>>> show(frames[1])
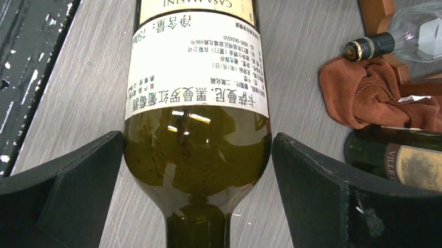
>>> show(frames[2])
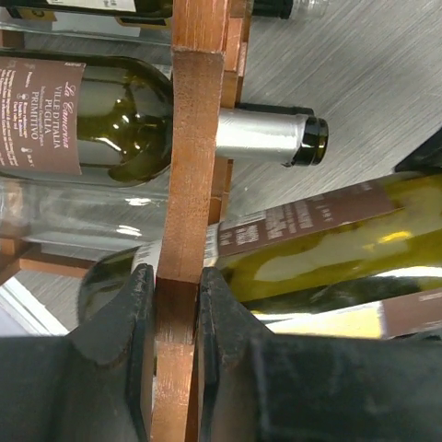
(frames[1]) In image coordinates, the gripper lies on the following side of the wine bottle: left.
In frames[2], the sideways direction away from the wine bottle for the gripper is left.
